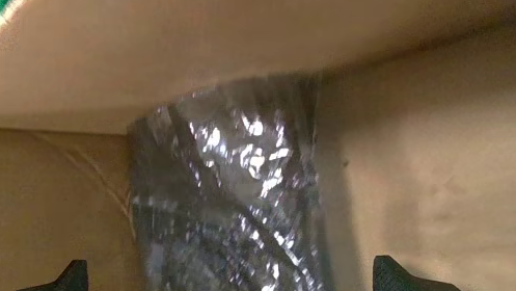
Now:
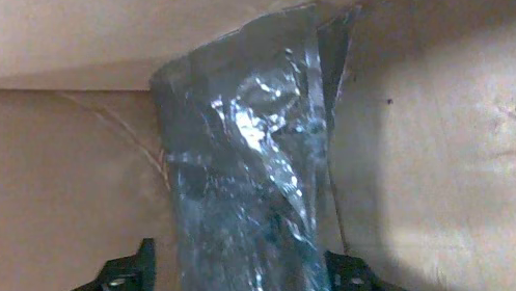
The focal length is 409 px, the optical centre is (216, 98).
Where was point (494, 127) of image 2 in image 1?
[432, 194]
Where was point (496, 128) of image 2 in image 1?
[434, 195]
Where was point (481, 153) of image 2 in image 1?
[421, 216]
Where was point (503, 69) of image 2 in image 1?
[440, 144]
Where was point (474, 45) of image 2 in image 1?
[418, 121]
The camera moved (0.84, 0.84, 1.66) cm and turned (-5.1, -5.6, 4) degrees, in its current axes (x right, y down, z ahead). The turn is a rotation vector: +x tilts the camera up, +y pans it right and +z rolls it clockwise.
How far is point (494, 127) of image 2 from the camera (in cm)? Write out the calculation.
Match in image 1: (432, 194)
Lens distortion: small
Without the rotation = (432, 194) rotated by (5.1, 5.6, -4) degrees = (487, 144)
Disparity in y = 144 - 127 = 17 px
Pixels from centre = 144 - 98 = 46 px
Depth = (focal length * move down - pixels from centre * move ahead) / disparity = (409 * 0.84 - 46 * 1.66) / 17 = (343.56 - 76.36) / 17 = 267.2 / 17 = 15.7 cm
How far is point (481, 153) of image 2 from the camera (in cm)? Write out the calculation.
Match in image 1: (421, 216)
Lens distortion: small
Without the rotation = (421, 216) rotated by (5.1, 5.6, -4) degrees = (476, 167)
Disparity in y = 167 - 153 = 14 px
Pixels from centre = 167 - 98 = 69 px
Depth = (focal length * move down - pixels from centre * move ahead) / disparity = (409 * 0.84 - 69 * 1.66) / 14 = (343.56 - 114.54) / 14 = 229.02 / 14 = 16.4 cm
